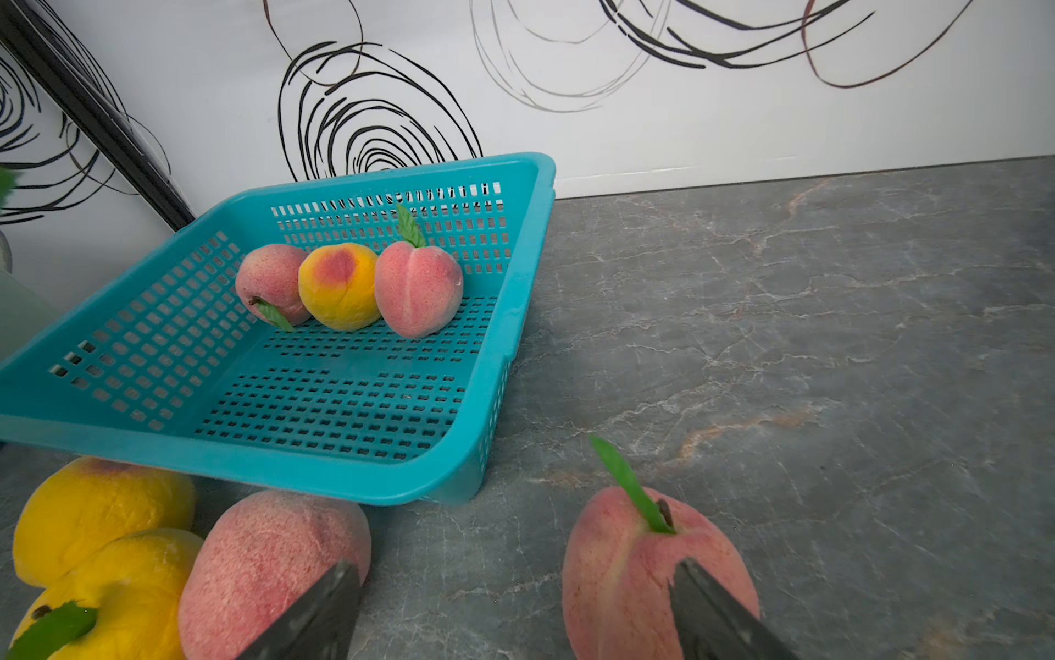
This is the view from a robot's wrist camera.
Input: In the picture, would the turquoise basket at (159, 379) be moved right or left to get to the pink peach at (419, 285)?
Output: Right
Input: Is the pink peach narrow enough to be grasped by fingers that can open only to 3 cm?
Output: No
